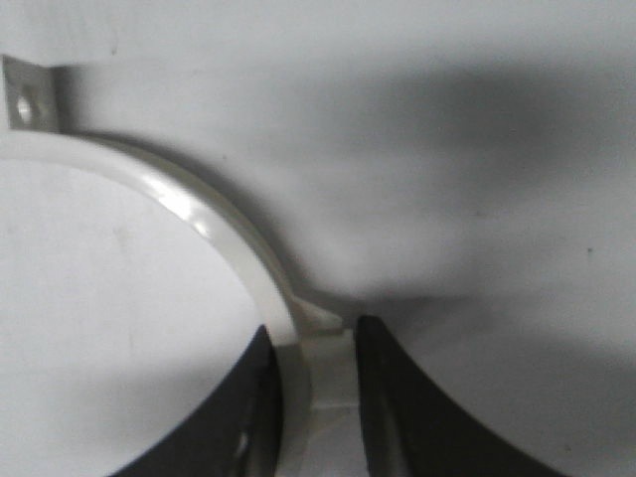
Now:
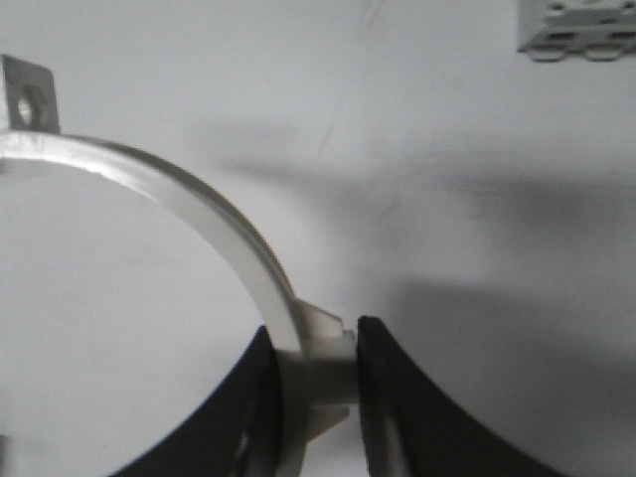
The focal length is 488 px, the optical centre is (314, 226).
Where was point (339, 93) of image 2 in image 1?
out of view
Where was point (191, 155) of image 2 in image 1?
out of view
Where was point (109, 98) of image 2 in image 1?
out of view
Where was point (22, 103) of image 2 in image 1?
moved
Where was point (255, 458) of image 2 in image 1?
on the gripper
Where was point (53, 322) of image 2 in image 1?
out of view
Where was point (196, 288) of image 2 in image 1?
out of view
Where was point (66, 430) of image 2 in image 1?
out of view
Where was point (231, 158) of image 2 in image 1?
out of view
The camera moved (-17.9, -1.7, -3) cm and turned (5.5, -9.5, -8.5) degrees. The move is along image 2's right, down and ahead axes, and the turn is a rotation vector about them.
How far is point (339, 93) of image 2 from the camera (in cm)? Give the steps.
Same point in image 1: out of view, so can't triangulate
Estimated depth ≈ 18.3 cm
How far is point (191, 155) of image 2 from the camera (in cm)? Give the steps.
Same point in image 1: out of view, so can't triangulate
Estimated depth ≈ 19.2 cm
